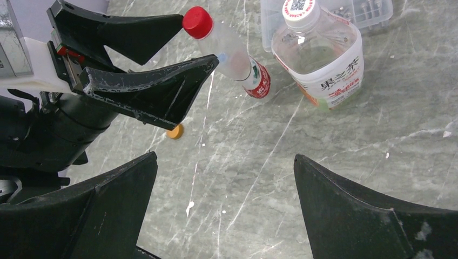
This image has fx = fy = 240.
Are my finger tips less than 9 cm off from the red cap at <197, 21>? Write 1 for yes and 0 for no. 0
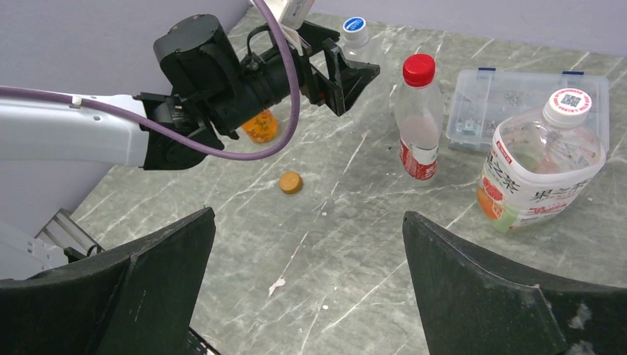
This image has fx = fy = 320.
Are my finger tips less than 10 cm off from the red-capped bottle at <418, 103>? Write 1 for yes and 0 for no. 0
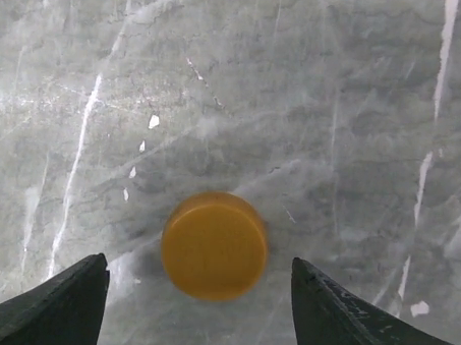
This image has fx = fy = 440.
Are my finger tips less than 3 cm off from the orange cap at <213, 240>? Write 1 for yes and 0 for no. 1
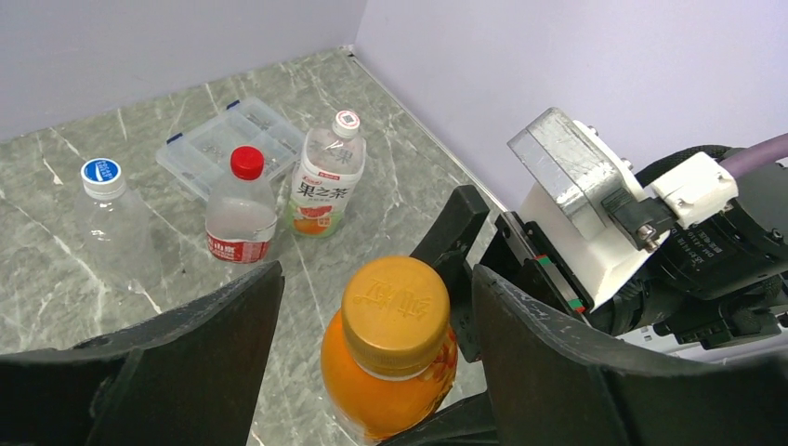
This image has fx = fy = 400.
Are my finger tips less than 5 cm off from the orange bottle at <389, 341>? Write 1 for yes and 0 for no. 1
